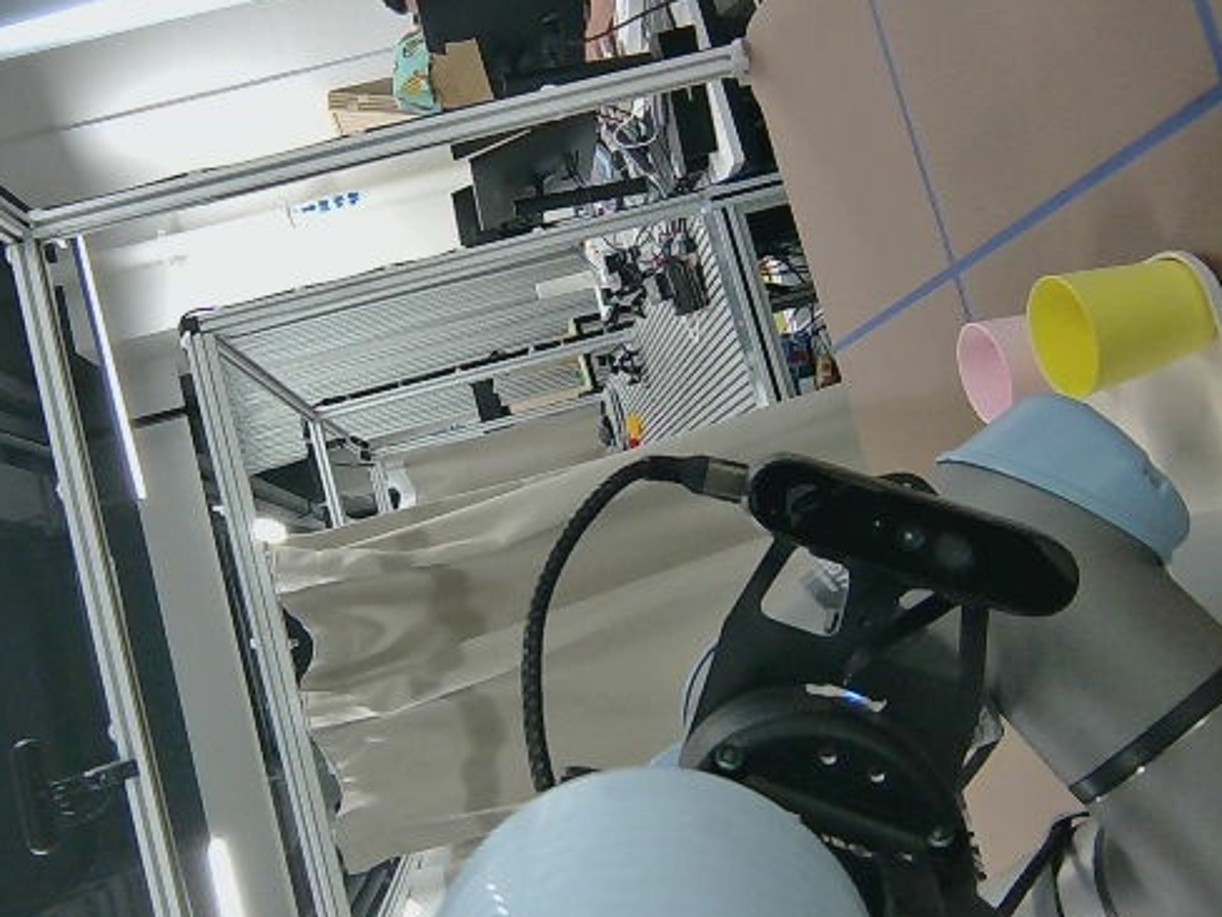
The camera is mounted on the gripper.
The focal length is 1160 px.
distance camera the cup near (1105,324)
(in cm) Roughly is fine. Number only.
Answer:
66
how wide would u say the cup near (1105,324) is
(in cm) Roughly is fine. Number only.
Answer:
7
